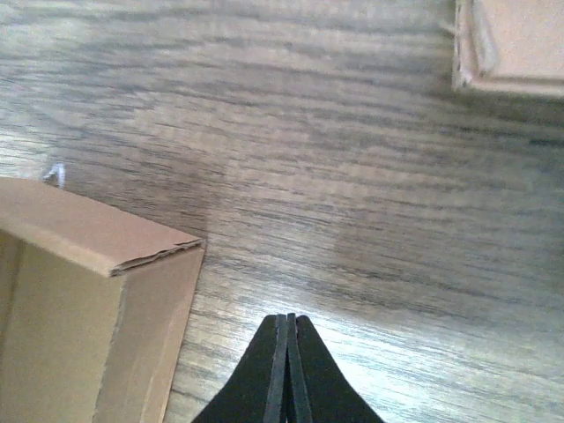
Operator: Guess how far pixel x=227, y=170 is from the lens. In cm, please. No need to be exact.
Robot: 14 centimeters
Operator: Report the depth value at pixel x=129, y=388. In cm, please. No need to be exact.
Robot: 12 centimeters
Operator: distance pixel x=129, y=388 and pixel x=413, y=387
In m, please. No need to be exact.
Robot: 0.10 meters
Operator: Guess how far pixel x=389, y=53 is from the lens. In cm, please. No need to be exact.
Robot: 12 centimeters
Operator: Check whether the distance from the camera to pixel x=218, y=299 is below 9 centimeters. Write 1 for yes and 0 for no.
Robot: 0
